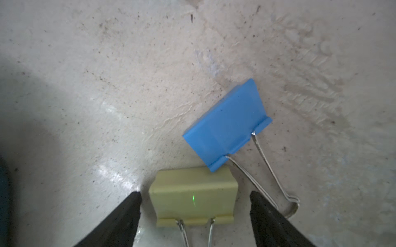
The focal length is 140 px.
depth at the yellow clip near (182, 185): 8.4 cm
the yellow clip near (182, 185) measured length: 5.2 cm
